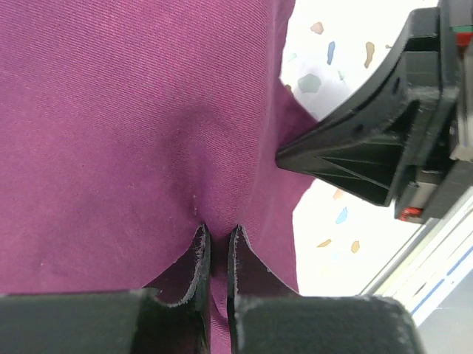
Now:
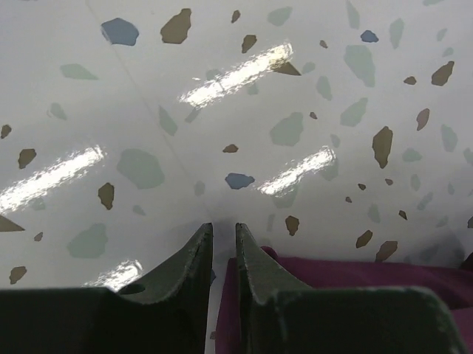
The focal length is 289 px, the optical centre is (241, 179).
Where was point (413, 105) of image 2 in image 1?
out of view
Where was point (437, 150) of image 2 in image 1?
out of view
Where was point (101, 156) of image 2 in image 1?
out of view
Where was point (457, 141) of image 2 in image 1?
out of view
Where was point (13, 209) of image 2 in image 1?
out of view
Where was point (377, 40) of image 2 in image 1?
out of view
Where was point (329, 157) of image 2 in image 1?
out of view
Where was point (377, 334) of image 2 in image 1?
on the gripper
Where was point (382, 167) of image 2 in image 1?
out of view
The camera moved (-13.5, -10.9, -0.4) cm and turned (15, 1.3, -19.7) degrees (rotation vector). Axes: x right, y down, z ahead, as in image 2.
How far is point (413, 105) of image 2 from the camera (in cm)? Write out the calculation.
In image 1: out of view, so can't triangulate
Depth: about 17.3 cm
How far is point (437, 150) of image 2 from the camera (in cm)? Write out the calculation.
In image 1: out of view, so can't triangulate
Depth: about 18.4 cm
